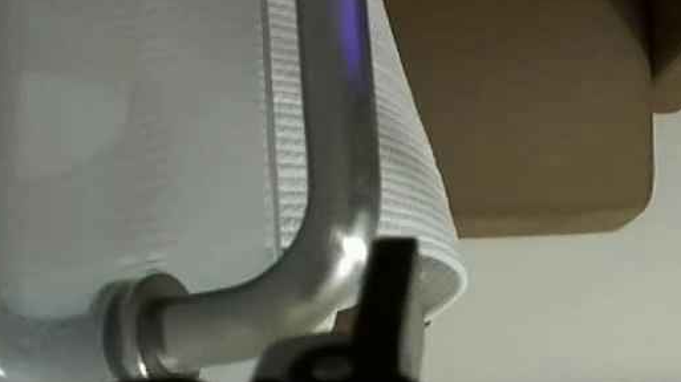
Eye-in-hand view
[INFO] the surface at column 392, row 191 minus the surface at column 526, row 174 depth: -0.46 m.
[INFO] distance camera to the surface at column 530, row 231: 1.21 m.
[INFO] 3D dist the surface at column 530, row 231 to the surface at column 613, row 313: 0.17 m.
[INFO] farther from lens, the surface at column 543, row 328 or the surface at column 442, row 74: The surface at column 543, row 328.
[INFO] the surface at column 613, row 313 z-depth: 1.25 m.
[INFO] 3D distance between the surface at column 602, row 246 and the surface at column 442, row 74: 0.39 m.
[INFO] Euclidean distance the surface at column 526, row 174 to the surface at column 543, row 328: 0.23 m.
